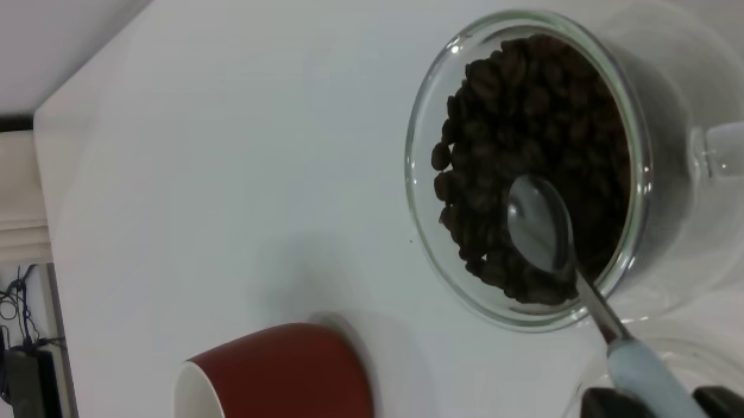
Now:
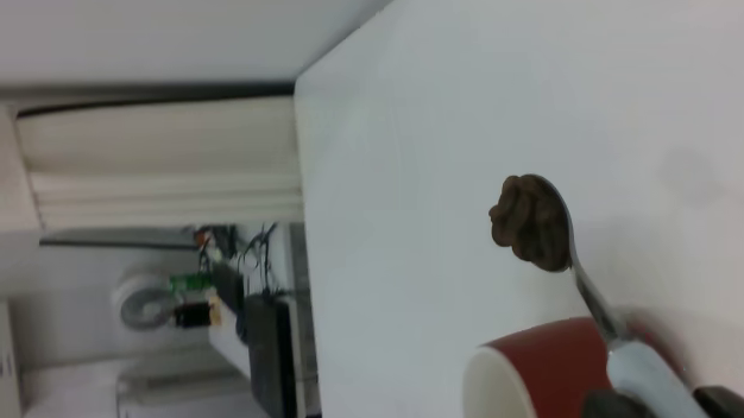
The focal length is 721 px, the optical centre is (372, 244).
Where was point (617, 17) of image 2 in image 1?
[294, 58]
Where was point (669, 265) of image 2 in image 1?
[350, 273]
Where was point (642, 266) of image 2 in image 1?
[332, 276]
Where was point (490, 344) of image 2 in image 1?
[193, 359]
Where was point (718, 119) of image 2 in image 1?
[370, 145]
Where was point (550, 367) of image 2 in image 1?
[244, 372]
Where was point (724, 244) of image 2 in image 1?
[383, 250]
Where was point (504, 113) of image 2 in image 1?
[219, 144]
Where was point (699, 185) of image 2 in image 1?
[363, 202]
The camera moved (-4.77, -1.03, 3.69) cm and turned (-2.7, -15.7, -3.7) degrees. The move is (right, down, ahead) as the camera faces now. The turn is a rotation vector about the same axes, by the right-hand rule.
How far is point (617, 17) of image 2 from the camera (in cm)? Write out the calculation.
Match in image 1: (294, 58)
Lens distortion: small
Corrected for the turn = (294, 58) rotated by (2.7, 15.7, 3.7) degrees = (507, 21)
Disparity in x = 507 − 617 = -110 px
Pixels from centre = 507 − 372 = 135 px
Depth = (focal length × move right − pixels from centre × move ahead) ÷ disparity = (721 × (-4.77) − 135 × 3.69) ÷ (-110) = (-3439.17 − 498.15) ÷ (-110) = -3937.32 ÷ (-110) = 35.8 cm
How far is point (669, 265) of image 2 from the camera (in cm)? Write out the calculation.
Match in image 1: (350, 273)
Lens distortion: small
Corrected for the turn = (350, 273) rotated by (2.7, 15.7, 3.7) degrees = (550, 244)
Disparity in x = 550 − 669 = -119 px
Pixels from centre = 550 − 372 = 178 px
Depth = (focal length × move right − pixels from centre × move ahead) ÷ disparity = (721 × (-4.77) − 178 × 3.69) ÷ (-119) = (-3439.17 − 656.82) ÷ (-119) = -4095.99 ÷ (-119) = 34.4 cm
